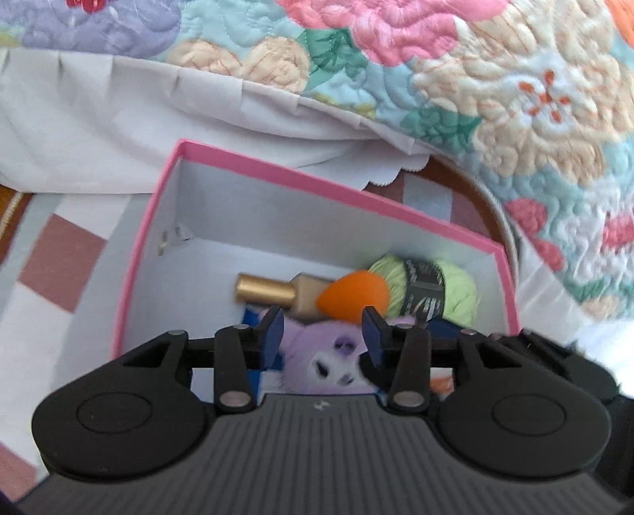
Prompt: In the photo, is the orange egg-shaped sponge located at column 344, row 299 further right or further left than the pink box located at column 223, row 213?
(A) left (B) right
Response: B

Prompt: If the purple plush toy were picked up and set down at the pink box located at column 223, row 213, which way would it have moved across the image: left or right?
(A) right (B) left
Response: B

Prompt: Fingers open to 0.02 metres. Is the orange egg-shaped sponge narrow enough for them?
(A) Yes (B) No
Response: B

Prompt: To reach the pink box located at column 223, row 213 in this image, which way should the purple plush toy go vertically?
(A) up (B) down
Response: A

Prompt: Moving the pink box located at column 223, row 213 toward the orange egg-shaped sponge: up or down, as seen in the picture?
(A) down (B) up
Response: A

